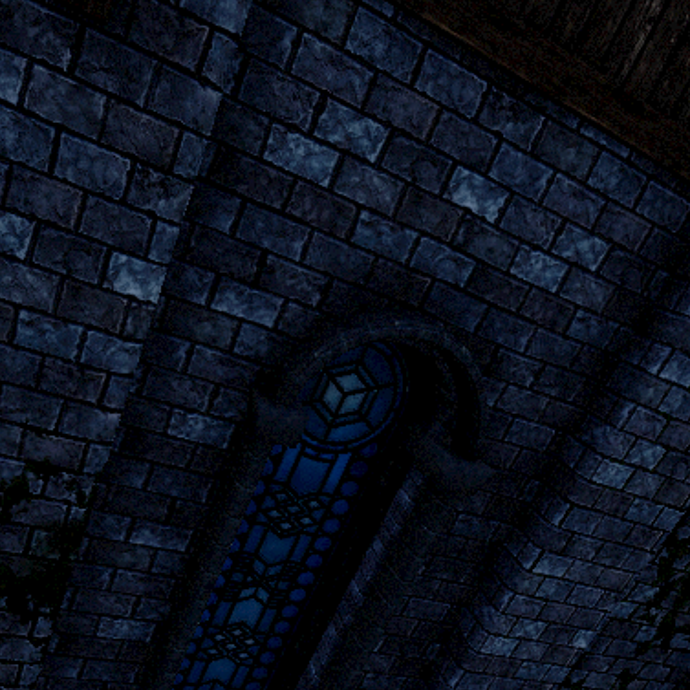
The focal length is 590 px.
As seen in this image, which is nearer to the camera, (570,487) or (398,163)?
(398,163)

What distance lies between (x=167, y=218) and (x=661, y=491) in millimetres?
3593

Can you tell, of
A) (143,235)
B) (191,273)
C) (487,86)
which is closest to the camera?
(143,235)

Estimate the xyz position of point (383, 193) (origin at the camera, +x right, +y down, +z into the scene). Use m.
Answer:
(0.18, -0.74, 3.14)

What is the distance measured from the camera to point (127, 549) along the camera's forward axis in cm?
329

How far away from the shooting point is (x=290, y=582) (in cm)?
428

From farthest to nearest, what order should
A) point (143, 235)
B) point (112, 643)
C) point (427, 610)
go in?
point (427, 610) > point (112, 643) > point (143, 235)

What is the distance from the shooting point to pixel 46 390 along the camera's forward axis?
2619 mm

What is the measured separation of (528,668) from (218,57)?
4447mm

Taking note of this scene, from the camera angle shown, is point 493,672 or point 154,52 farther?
point 493,672

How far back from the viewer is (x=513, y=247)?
346 cm

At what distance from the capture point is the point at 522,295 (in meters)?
3.58

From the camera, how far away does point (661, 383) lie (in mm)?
3726

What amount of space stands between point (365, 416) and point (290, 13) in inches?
91.3

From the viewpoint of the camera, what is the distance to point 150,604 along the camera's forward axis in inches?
136

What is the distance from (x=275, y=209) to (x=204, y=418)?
3.84 ft

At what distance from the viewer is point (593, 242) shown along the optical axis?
361 cm

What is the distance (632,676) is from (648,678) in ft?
0.69

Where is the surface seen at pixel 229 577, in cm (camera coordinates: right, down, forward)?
(-86, 174, 410)

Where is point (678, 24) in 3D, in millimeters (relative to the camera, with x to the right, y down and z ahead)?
(1630, -1547, 3348)

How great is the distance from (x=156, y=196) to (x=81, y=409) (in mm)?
1041

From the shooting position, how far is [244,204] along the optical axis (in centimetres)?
294

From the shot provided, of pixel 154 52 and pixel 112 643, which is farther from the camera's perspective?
pixel 112 643
